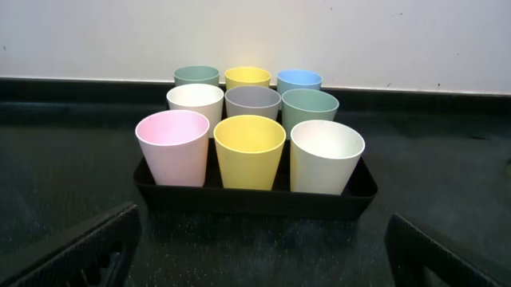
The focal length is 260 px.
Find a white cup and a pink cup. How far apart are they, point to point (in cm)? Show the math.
White cup: pixel (327, 143), depth ~ 29.8 cm
Pink cup: pixel (171, 131), depth ~ 30.3 cm
Gap across the image ~ 18.2 cm
Depth gap = 30.3 - 29.8 = 0.5 cm
Total distance = sqrt(gap across the image**2 + depth gap**2) = sqrt(18.2**2 + 0.5**2) = 18.2 cm
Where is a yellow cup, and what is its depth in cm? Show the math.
Pixel: (249, 135)
Opposite edges: (246, 188), (251, 114)
Size in pixels = sqrt((251 - 246)**2 + (188 - 114)**2) = 74 px
Actual size ~ 8.3 cm
Distance from the camera = focal length * actual size / size in pixels = 260 * 8.3 / 74 = 29.2 cm
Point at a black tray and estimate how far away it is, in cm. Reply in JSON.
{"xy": [211, 198], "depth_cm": 27.5}
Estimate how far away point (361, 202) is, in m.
0.270
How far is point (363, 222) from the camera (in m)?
0.289
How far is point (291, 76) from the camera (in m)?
0.442
